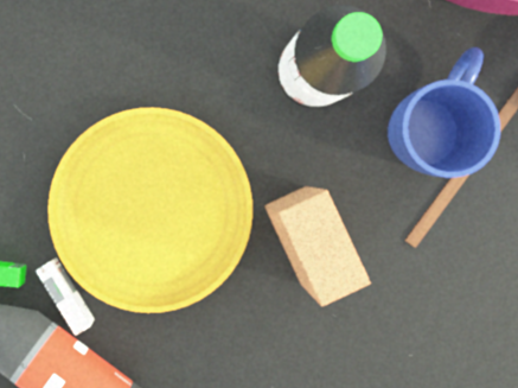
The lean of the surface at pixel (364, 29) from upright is 90 degrees.
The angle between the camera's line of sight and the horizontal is 85 degrees.
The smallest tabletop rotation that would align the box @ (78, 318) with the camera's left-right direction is 58 degrees.
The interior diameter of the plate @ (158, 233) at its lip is 17 centimeters.
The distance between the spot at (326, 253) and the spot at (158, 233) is 17 centimeters.
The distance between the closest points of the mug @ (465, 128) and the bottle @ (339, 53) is 4 centimeters.
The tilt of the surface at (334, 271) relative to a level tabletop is 0 degrees.
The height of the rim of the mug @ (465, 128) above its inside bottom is 8 centimeters.
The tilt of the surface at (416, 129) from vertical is 90 degrees.
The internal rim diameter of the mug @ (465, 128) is 7 centimeters.
